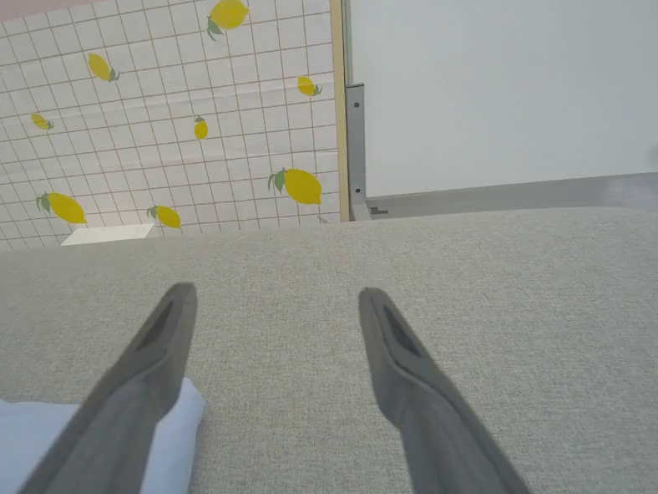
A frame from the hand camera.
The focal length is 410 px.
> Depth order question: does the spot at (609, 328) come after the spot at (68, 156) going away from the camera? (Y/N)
N
